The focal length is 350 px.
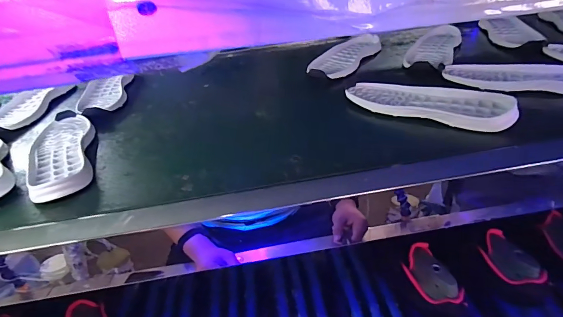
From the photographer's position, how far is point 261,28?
13.0 centimetres

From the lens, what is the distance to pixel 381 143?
53.0cm

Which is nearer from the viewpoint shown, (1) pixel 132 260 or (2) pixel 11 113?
(2) pixel 11 113

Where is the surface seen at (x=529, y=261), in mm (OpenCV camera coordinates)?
(465, 192, 659)

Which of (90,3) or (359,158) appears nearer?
(90,3)

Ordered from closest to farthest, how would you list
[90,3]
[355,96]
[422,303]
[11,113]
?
[90,3] → [355,96] → [422,303] → [11,113]

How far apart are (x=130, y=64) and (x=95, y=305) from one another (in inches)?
27.90

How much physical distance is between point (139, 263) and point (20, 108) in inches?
19.17

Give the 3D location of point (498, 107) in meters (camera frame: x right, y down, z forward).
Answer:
(0.338, -0.080, 0.546)

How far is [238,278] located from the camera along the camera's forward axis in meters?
0.827

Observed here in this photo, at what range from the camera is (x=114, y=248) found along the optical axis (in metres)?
0.936

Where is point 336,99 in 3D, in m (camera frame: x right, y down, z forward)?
(0.104, -0.113, 0.667)

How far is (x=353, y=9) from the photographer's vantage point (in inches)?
5.20

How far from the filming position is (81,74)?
5.43 inches

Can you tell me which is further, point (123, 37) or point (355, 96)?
point (355, 96)

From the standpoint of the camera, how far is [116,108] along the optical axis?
755mm

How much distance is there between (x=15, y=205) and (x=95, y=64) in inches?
19.71

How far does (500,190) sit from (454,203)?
0.435 ft

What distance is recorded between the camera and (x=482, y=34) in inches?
36.59

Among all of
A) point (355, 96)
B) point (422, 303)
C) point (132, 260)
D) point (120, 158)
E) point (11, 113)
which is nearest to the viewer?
point (120, 158)

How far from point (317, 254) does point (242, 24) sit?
795 millimetres

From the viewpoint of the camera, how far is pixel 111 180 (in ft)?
1.728
